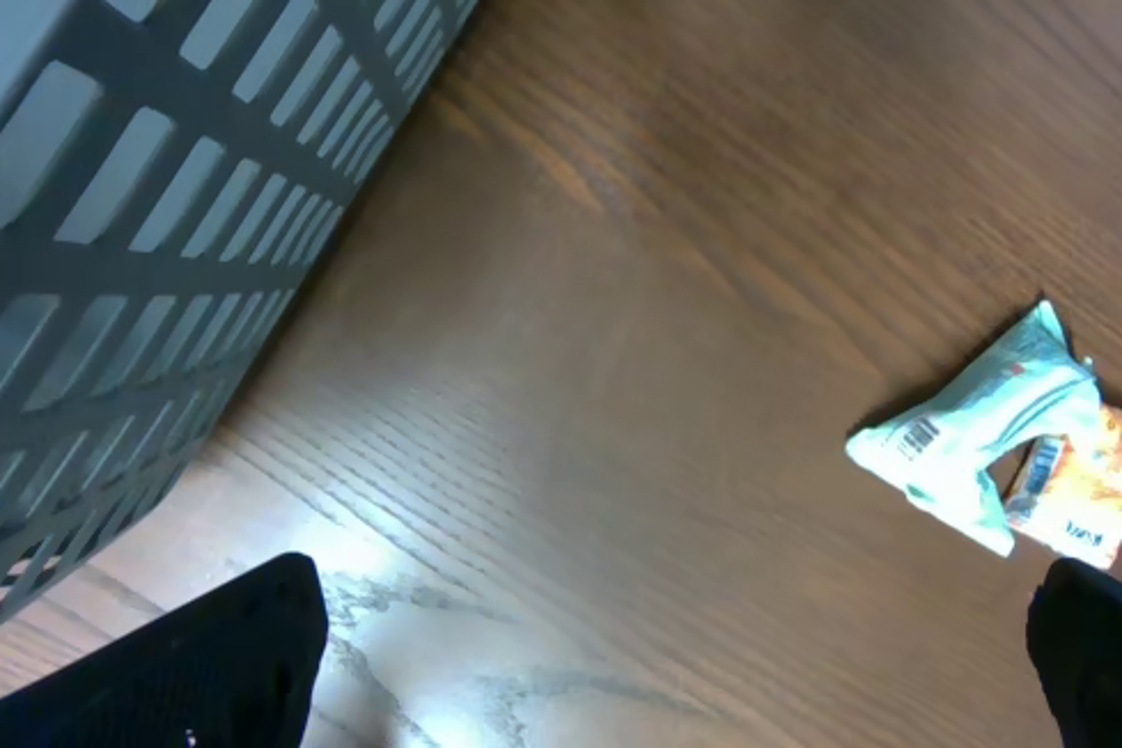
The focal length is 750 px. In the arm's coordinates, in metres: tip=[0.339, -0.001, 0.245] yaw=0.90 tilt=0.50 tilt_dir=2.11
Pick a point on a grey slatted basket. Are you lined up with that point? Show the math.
Grey slatted basket: pixel (145, 198)
Going straight down, the gripper lands at: (566, 413)
Gap right in the image ≈ -0.092 m
Gap up in the image ≈ 0.060 m
Image right, in the arm's axes = (cos(yaw), sin(yaw)) = (cos(0.90), sin(0.90)) = (0.622, 0.783)
Image up, in the arm's axes = (-sin(yaw), cos(yaw)) = (-0.783, 0.622)
Move = gap right · image right + gap up · image up = -0.092 · (0.622, 0.783) + 0.060 · (-0.783, 0.622) = (-0.104, -0.035) m
New position = tip + move = (0.339, -0.001) + (-0.104, -0.035) = (0.235, -0.036) m
Distance to move = √((-0.104)² + (-0.035)²) = 0.110 m
Lined up (within 0.02 m)? 0.110 ≥ 0.02, so no
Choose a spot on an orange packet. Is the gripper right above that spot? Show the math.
Orange packet: pixel (1077, 487)
Going straight down, the gripper lands at: (566, 413)
Gap right in the image ≈ 0.246 m
Gap up in the image ≈ -0.037 m
Image right, in the arm's axes = (cos(yaw), sin(yaw)) = (cos(0.90), sin(0.90)) = (0.622, 0.783)
Image up, in the arm's axes = (-sin(yaw), cos(yaw)) = (-0.783, 0.622)
Move = gap right · image right + gap up · image up = 0.246 · (0.622, 0.783) + (-0.037) · (-0.783, 0.622) = (0.182, 0.170) m
New position = tip + move = (0.339, -0.001) + (0.182, 0.170) = (0.521, 0.169) m
Distance to move = √(0.182² + 0.170²) = 0.249 m
Lined up (within 0.02 m)? 0.249 ≥ 0.02, so no
